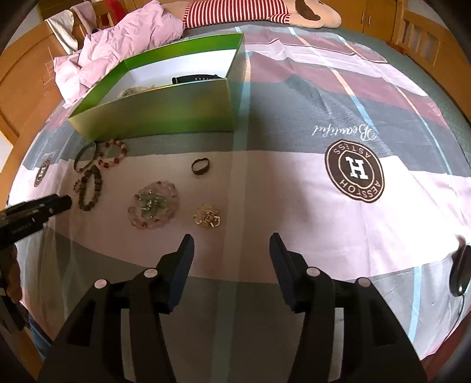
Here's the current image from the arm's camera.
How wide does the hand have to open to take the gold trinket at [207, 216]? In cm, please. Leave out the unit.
2.5

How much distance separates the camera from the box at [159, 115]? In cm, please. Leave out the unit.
19.2

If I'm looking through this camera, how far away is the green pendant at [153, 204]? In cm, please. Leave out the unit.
17.7

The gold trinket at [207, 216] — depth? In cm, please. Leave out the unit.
16.4

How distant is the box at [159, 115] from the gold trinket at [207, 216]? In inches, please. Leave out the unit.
5.3

